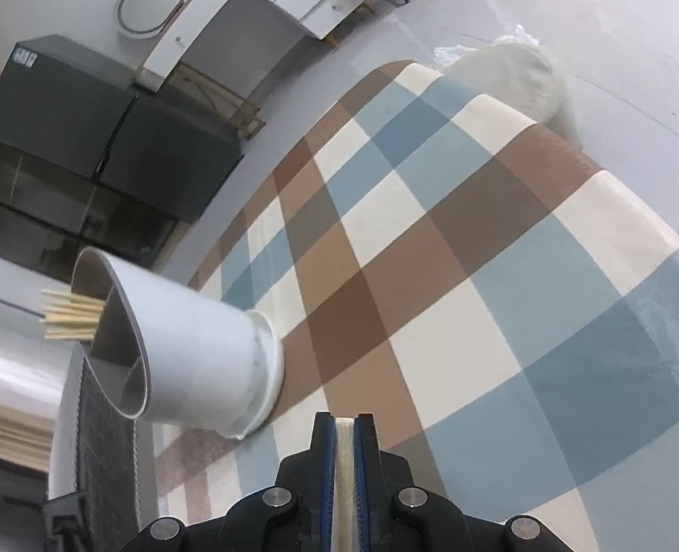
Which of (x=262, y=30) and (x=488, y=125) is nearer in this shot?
(x=488, y=125)

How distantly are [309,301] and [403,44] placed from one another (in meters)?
1.24

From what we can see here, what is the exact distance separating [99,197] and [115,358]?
1867 millimetres

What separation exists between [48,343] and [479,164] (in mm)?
3030

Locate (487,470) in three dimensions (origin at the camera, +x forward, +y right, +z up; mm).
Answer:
(148, 73, -92)

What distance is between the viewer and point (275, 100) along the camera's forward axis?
1.80 m

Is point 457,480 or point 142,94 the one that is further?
point 142,94

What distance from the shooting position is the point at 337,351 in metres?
0.25

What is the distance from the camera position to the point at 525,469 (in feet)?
0.44

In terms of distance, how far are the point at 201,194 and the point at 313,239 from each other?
1.68 metres

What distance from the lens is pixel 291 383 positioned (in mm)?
275

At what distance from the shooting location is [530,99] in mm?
424

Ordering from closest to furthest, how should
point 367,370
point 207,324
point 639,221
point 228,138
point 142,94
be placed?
point 639,221
point 367,370
point 207,324
point 142,94
point 228,138

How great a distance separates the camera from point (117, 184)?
61.80 inches

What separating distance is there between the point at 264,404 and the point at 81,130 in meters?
1.76

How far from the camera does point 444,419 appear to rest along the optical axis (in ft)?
0.58

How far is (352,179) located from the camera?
326mm

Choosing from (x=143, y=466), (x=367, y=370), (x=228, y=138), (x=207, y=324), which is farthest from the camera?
(x=228, y=138)

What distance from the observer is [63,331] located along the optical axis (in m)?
0.25

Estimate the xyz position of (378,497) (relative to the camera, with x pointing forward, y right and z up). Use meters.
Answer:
(0.074, 0.009, -0.051)

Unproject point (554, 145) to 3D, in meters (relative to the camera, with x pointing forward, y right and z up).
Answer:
(0.190, 0.132, 0.087)

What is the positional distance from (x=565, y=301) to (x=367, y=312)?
13.2 centimetres
